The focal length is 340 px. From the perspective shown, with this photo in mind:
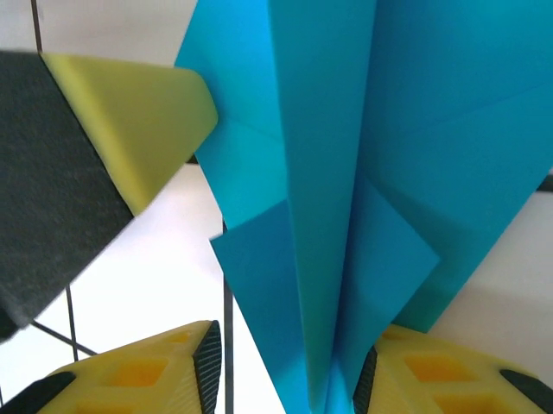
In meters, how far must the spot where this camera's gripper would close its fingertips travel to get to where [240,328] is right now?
0.030

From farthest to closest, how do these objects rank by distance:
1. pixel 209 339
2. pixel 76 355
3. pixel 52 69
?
1. pixel 76 355
2. pixel 209 339
3. pixel 52 69

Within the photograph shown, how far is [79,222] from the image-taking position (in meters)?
0.067

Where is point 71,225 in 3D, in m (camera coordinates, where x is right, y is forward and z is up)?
(-0.040, 0.066, -0.003)

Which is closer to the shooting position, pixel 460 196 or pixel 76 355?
pixel 460 196

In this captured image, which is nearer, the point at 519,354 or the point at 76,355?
the point at 519,354

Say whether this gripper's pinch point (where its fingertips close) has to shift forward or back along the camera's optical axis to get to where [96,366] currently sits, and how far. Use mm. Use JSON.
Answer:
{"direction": "back", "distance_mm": 27}

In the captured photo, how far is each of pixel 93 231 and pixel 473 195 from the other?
0.081m

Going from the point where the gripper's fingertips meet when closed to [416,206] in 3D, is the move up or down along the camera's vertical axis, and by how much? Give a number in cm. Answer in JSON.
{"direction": "up", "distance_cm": 3.5}

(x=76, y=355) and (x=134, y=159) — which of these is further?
(x=76, y=355)

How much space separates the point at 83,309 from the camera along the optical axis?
16.6 centimetres

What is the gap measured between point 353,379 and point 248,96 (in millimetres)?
76

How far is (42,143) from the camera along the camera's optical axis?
0.061 meters

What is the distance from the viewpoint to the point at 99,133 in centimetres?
6.7

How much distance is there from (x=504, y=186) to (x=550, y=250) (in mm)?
17

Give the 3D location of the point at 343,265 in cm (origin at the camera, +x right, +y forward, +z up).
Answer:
(1.5, 7.7, -1.2)

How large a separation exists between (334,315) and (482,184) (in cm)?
4.4

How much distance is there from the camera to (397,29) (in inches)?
2.91

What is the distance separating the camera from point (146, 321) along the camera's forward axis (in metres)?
0.143

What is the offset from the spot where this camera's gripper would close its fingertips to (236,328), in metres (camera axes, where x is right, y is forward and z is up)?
(-0.016, 0.026, -0.007)

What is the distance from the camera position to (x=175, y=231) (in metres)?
0.125

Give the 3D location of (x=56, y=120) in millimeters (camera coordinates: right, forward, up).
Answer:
(-41, 63, 17)

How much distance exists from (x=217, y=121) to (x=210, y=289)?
0.196ft

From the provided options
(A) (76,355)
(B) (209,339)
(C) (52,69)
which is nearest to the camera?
(C) (52,69)

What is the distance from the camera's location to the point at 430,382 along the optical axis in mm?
60

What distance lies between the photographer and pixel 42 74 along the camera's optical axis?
6.1 centimetres
